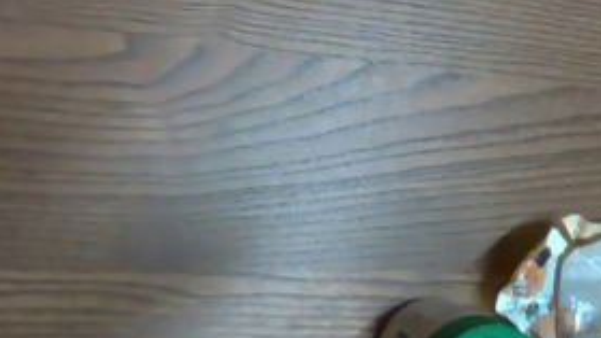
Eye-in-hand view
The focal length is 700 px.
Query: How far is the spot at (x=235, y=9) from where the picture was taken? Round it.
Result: 39 cm
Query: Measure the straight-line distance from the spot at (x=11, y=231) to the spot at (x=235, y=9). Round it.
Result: 16 cm
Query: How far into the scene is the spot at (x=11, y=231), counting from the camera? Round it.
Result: 36 cm
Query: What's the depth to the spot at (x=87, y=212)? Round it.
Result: 37 cm
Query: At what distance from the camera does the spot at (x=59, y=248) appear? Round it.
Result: 37 cm
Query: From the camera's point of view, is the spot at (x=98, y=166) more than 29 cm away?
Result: yes
